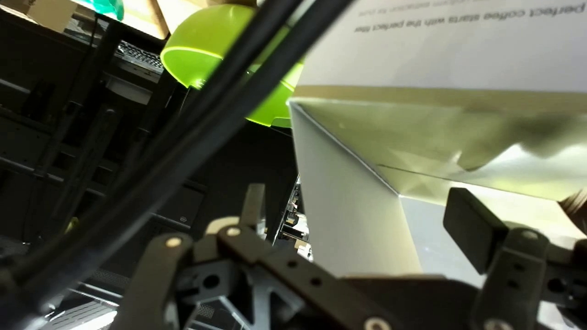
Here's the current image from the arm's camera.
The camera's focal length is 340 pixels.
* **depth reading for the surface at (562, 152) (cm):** 10.4
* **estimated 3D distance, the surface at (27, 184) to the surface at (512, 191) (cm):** 159.6
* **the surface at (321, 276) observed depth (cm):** 8.8
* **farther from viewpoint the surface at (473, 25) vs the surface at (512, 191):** surface at (512, 191)
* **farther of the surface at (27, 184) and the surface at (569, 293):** surface at (27, 184)
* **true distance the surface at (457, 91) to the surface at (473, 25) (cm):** 2.2
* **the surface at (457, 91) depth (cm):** 10.3
